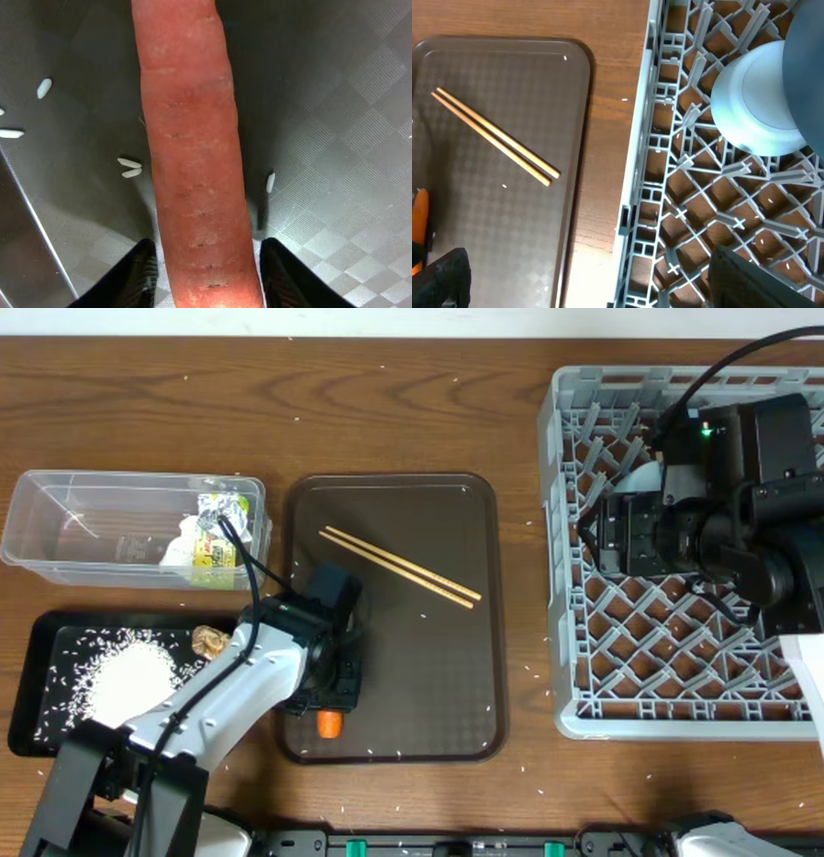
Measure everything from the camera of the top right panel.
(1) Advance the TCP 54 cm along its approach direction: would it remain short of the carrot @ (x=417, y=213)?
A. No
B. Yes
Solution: A
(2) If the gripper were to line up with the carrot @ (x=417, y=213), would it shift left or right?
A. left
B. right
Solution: A
